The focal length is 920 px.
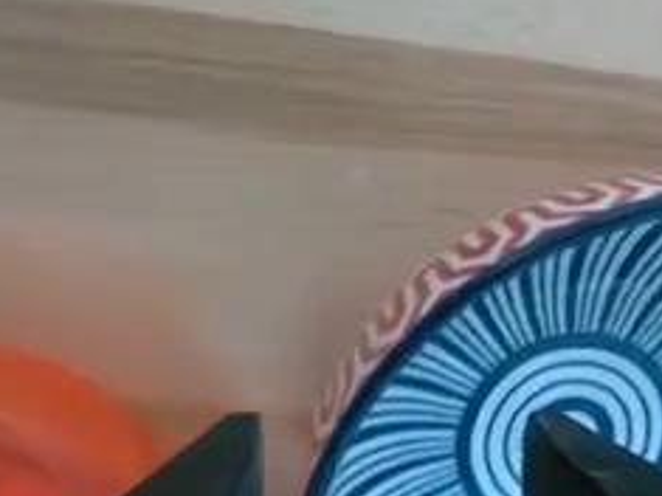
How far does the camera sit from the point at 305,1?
0.17 metres

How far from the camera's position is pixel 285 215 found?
0.578 ft

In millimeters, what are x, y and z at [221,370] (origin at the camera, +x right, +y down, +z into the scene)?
(-22, 25, 184)

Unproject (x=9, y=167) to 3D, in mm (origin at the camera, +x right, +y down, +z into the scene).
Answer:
(-59, -15, 169)

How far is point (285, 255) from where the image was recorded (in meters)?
0.18

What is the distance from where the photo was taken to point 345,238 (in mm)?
178

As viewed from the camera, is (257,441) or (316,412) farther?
(316,412)

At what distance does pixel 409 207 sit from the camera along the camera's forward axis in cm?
17.8

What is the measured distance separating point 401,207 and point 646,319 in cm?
5.0

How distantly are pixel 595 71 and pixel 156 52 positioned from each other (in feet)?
0.27

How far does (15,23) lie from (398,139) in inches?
2.80

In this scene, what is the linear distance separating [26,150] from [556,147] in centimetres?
9.9

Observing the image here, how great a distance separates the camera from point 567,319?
16.9 cm

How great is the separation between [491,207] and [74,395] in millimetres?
88

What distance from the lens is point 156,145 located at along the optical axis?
0.17m

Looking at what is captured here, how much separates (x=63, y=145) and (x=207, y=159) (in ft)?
0.09

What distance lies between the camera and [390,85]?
17.1 centimetres

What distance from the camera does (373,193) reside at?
0.18m

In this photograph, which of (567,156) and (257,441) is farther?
(567,156)

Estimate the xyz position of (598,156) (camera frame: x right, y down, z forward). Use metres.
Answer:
(0.051, -0.017, 0.178)
